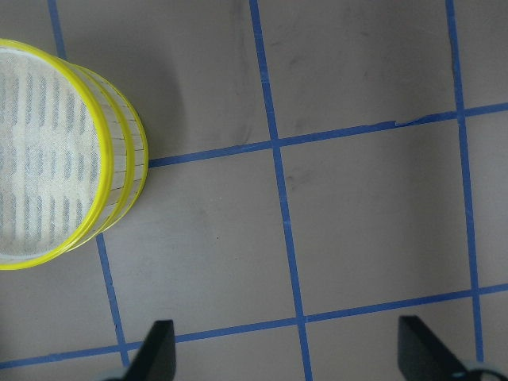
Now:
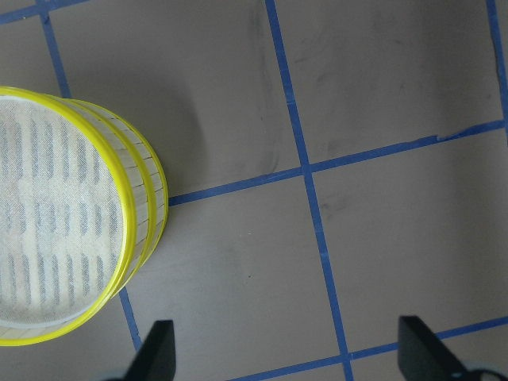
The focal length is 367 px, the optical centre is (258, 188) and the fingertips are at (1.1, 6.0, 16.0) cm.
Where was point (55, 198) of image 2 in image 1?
[44, 144]
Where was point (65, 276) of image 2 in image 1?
[47, 216]
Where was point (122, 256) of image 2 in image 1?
[97, 199]
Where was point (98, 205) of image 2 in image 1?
[81, 153]
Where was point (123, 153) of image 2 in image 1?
[107, 108]
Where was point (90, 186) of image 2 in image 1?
[75, 135]
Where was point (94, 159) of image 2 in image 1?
[81, 112]
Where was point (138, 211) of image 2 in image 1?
[116, 160]
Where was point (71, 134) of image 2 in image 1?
[62, 88]
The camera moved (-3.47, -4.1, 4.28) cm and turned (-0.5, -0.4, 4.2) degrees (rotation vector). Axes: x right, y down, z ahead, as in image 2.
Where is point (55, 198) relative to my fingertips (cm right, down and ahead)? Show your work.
Same point in image 1: (44, 144)
Lens distortion: small
Corrected for the turn = (44, 144) rotated by (0.5, 0.4, -4.2) degrees = (44, 157)
Disparity in y = 157 - 198 = -41 px
Pixels from centre = 157 - 188 = -31 px
Depth = (focal length * move down - pixels from centre * move ahead) / disparity = (367 * (-4.1) - (-31) * 4.28) / (-41) = (-1504.7 - (-132.68)) / (-41) = -1372.02 / (-41) = 33.5 cm
Right of the camera: about -18.7 cm
Down from the camera: about 1.0 cm
From the fingertips = (right, down, depth) - fingertips = (-18.7, 1.0, 33.5) - (1.1, 6.0, 16.0) = (-19.8, -5.0, 17.5) cm
If I closed now, would that point be between the fingertips? no
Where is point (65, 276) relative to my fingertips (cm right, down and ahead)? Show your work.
Same point in image 1: (47, 216)
Lens distortion: small
Corrected for the turn = (47, 216) rotated by (0.5, 0.4, -4.2) degrees = (53, 228)
Disparity in y = 228 - 276 = -48 px
Pixels from centre = 228 - 188 = 40 px
Depth = (focal length * move down - pixels from centre * move ahead) / disparity = (367 * (-4.1) - 40 * 4.28) / (-48) = (-1504.7 - 171.2) / (-48) = -1675.9 / (-48) = 34.9 cm
Right of the camera = (x - centre x) * depth / focal length = (65 - 258) * 34.9 / 367 = -18.4 cm
Down from the camera = (y - centre y) * depth / focal length = (276 - 188) * 34.9 / 367 = 8.4 cm
From the fingertips = (right, down, depth) - fingertips = (-18.4, 8.4, 34.9) - (1.1, 6.0, 16.0) = (-19.5, 2.4, 18.9) cm
If I closed now, would that point be between the fingertips? no
